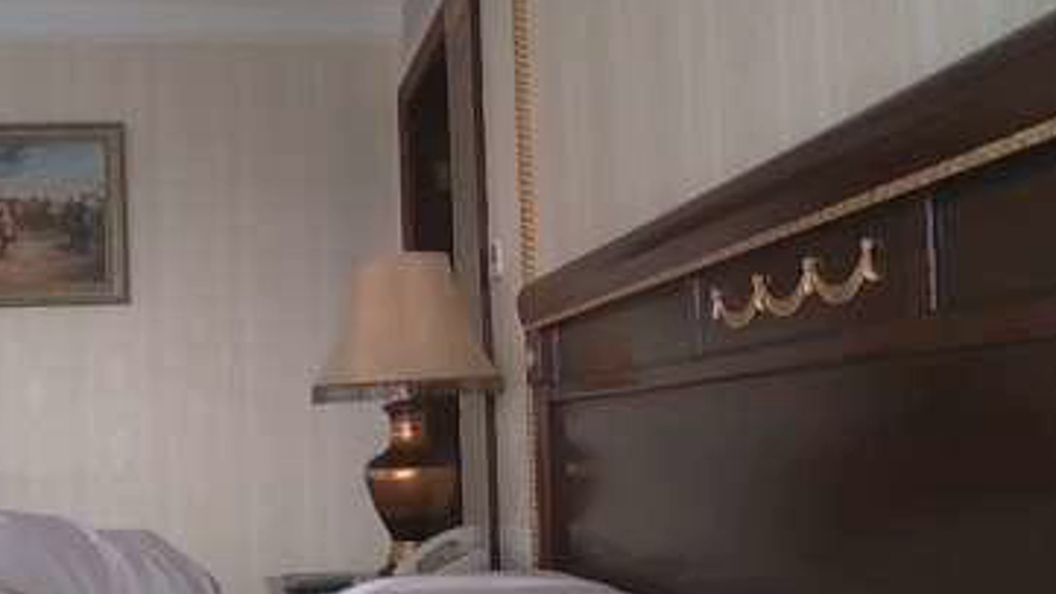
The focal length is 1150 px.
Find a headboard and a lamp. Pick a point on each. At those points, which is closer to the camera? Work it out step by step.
Headboard: at (937, 405), depth: about 97.1 cm
Lamp: at (410, 343), depth: about 247.5 cm
Comparison: 97.1 < 247.5
Closer to the camera: headboard
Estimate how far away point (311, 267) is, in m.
3.874
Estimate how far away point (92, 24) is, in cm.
381.3
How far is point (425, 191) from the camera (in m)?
3.782
